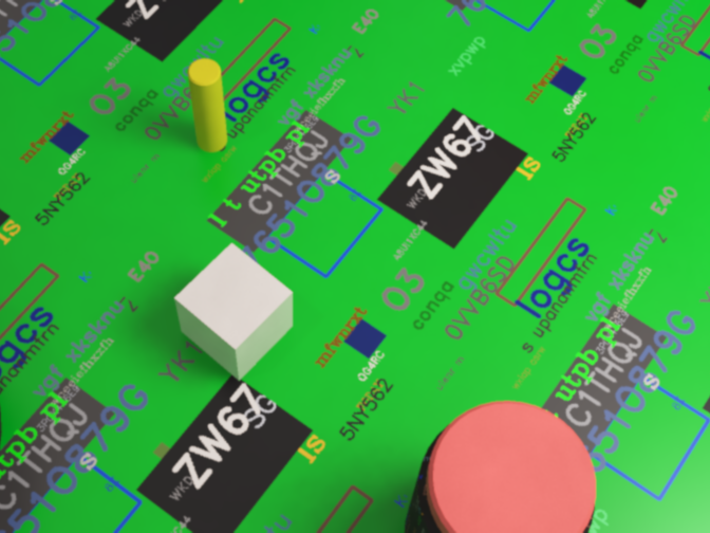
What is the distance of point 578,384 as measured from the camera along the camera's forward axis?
706mm

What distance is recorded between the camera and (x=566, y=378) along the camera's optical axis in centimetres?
70.7

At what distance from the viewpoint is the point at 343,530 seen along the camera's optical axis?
0.662 metres

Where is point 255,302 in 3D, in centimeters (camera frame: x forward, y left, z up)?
(67.0, 5.4, -2.0)

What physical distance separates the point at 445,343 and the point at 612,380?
0.320 feet

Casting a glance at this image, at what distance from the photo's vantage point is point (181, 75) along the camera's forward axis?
79.0 centimetres

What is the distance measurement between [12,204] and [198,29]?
0.170 metres

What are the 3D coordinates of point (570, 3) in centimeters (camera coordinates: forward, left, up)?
(82.9, -14.4, 17.6)

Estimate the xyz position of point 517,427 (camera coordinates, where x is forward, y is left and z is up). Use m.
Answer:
(0.577, -0.076, -0.075)

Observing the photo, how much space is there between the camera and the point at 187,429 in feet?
2.244

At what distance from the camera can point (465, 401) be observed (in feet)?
2.291

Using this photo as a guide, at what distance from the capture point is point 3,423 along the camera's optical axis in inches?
26.83

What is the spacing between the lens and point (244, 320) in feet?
2.183

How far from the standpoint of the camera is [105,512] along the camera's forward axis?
0.661m
